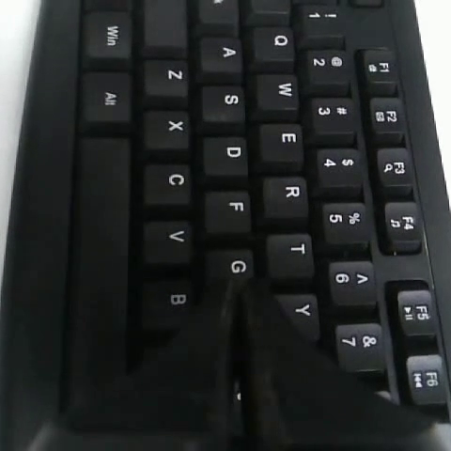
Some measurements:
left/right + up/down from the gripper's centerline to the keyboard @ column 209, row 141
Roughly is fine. Left by 9 mm / up by 40 mm.
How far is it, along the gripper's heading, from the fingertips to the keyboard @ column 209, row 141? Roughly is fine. 50 mm.
